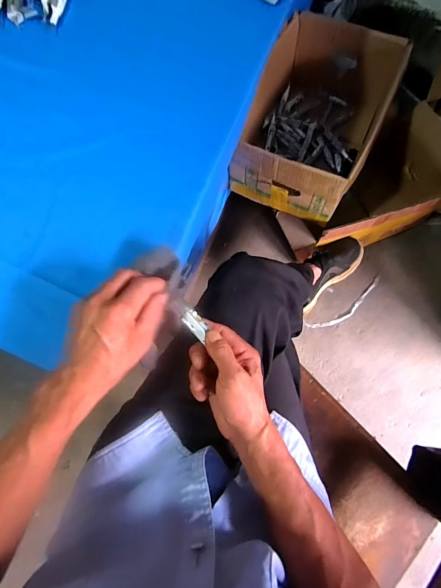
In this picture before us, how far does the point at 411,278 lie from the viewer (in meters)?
1.003

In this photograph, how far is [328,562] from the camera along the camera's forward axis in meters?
0.307

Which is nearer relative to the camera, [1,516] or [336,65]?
[1,516]

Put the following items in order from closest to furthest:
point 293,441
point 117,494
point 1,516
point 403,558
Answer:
1. point 1,516
2. point 117,494
3. point 293,441
4. point 403,558

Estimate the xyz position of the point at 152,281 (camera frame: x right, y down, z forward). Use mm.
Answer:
(-74, -14, 356)

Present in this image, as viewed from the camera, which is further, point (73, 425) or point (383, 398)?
point (383, 398)

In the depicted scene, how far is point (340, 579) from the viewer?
300mm

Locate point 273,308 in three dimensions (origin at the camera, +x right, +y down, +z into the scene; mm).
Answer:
(71, 19, 430)

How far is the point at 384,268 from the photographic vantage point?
102.6cm

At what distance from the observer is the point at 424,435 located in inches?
36.81

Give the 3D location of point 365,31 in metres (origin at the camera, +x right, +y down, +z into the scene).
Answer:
(0.363, -0.659, 0.784)

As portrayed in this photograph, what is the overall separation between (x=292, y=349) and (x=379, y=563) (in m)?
0.360

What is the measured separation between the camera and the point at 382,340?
3.246 feet

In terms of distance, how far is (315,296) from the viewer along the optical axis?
32.84 inches

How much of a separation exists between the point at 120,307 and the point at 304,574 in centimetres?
30.9

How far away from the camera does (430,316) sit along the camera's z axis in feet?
3.302

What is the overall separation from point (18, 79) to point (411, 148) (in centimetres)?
100.8

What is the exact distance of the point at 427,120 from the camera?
2.761 feet

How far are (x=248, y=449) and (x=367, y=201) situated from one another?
1.033m

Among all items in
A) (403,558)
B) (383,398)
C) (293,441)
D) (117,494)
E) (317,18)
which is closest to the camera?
(117,494)

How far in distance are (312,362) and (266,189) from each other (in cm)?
53.5

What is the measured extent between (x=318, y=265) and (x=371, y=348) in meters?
0.382

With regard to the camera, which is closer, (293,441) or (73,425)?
(73,425)
